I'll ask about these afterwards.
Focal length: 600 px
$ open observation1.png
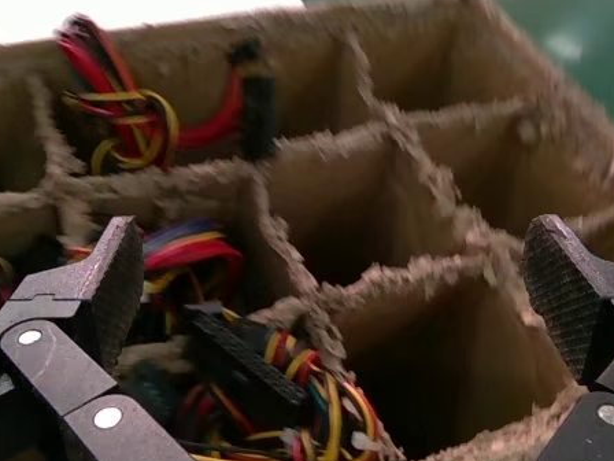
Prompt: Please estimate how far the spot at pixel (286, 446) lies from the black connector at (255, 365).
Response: 0.030 meters

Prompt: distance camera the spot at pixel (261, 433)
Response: 0.225 meters

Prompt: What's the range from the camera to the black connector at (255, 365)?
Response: 0.222 meters

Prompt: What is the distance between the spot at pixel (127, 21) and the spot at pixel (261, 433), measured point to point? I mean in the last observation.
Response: 0.629 meters

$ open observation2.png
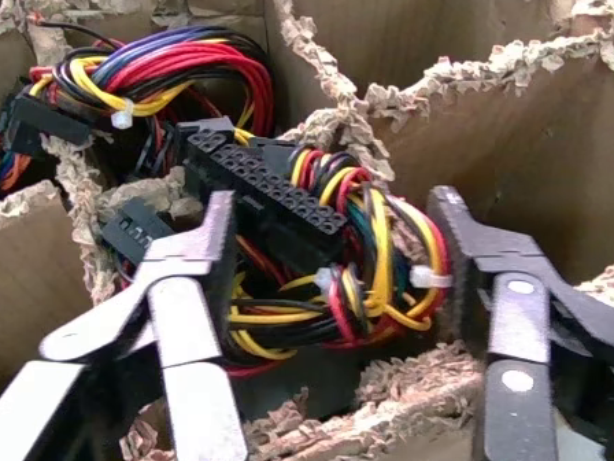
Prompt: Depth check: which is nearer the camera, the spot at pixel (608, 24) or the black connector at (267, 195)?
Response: the black connector at (267, 195)

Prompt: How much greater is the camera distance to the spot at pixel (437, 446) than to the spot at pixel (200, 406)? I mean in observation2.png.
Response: 0.047 meters

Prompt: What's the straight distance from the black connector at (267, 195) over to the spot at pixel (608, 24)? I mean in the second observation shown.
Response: 0.129 meters

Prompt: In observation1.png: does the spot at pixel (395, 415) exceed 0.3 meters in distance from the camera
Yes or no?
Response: yes

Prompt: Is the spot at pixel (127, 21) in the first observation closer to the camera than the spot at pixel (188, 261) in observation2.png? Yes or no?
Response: no

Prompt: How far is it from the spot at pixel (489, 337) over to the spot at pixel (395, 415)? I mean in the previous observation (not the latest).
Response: 0.097 meters

